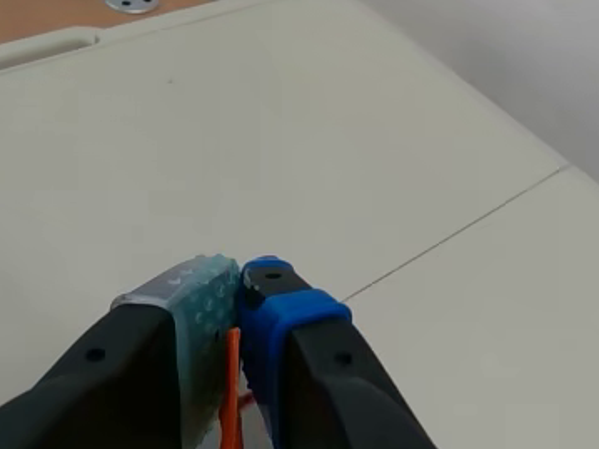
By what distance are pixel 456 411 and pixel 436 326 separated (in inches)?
1.93

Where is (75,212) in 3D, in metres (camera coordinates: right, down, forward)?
(-0.122, -0.006, 0.358)

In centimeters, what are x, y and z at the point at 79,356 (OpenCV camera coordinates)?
(-3.1, 1.8, 9.0)

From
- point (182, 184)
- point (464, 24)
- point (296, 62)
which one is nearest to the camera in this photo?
point (182, 184)

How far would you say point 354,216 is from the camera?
39.0 centimetres

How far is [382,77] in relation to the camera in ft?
1.60

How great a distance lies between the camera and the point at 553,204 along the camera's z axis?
0.42 m

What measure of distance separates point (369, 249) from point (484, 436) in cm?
12.0

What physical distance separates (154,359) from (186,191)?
292 millimetres

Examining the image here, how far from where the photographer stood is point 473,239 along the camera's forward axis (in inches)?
15.44

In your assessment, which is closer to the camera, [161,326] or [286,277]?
[161,326]

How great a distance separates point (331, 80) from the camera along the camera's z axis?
47.6 centimetres

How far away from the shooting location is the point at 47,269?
0.33m

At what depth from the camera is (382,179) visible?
0.41 m

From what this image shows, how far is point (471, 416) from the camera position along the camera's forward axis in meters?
0.31

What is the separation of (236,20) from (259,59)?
0.153 feet

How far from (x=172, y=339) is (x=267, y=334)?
1.5 centimetres

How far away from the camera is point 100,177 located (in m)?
0.38

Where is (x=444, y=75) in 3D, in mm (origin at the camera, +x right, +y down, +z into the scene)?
(110, -112, 503)

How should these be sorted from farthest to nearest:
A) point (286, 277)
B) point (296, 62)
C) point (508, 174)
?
1. point (296, 62)
2. point (508, 174)
3. point (286, 277)

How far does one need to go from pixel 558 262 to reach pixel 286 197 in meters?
0.17

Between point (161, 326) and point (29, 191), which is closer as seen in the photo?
point (161, 326)

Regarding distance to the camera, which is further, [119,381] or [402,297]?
[402,297]
